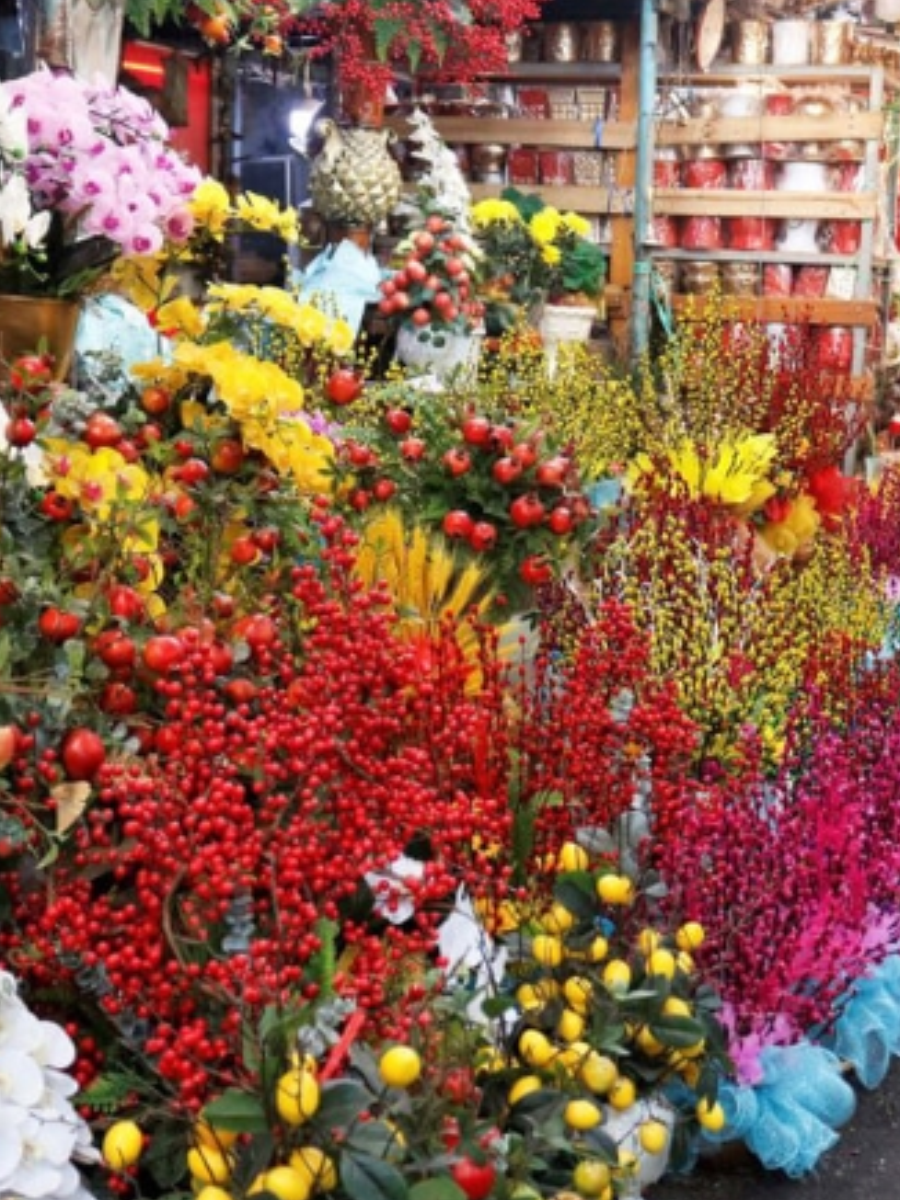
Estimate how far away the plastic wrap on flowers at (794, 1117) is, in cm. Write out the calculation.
Edges: (720, 1105), (856, 1105)
Actual size ≈ 26.5 cm
Size in the image = 856 − 720 = 136 px
Focal length ≈ 1690 px
Distance = focal length × actual size ÷ size in the image = 1690 × 26.5 ÷ 136 = 329.3 cm
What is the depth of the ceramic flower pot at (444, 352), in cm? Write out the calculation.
Edges: (394, 352), (481, 353)
Actual size ≈ 36.4 cm
Size in the image = √((481 − 394)² + (353 − 352)²) = 87 px
Distance = focal length × actual size ÷ size in the image = 1690 × 36.4 ÷ 87 = 707.1 cm
